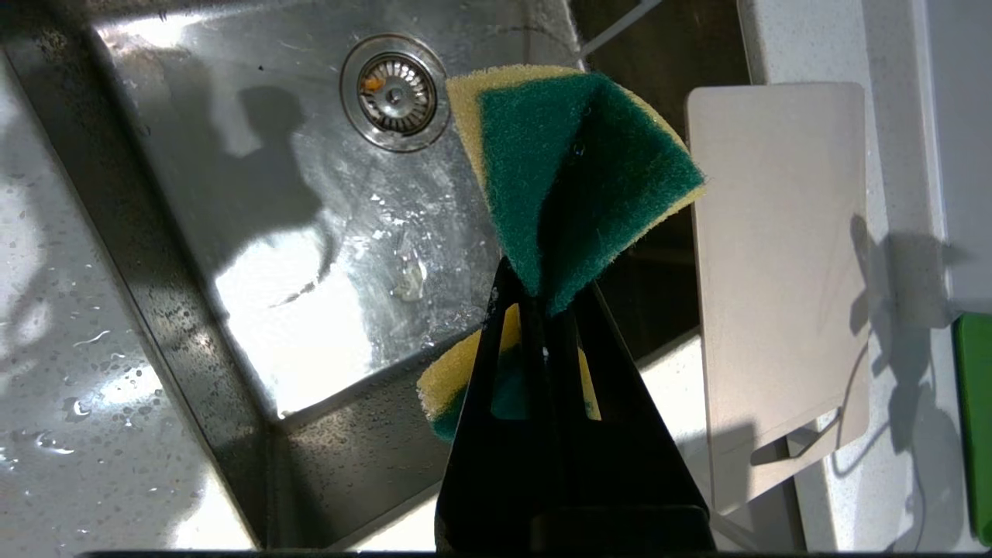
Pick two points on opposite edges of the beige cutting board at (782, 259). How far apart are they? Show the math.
True span ≈ 37.8 cm
Edges: (774, 85), (792, 474)
Span in the image = √((792 − 774)² + (474 − 85)²) = 389 px
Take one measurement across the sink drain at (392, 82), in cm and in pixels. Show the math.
True span ≈ 11.7 cm
Edges: (385, 34), (402, 151)
Span in the image = √((402 − 385)² + (151 − 34)²) = 118 px
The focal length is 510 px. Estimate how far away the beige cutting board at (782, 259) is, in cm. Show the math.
Distance = focal length × true span ÷ span in the image = 510 × 37.8 ÷ 389 = 49.6 cm
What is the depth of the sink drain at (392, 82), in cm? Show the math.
Distance = focal length × true span ÷ span in the image = 510 × 11.7 ÷ 118 = 50.6 cm
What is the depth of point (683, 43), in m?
0.501
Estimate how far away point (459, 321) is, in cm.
55.8
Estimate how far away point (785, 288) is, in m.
0.490
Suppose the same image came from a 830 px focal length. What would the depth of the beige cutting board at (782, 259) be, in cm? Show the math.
Distance = focal length × true span ÷ span in the image = 830 × 37.8 ÷ 389 = 80.7 cm
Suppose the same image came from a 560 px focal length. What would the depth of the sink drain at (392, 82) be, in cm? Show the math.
Distance = focal length × true span ÷ span in the image = 560 × 11.7 ÷ 118 = 55.5 cm
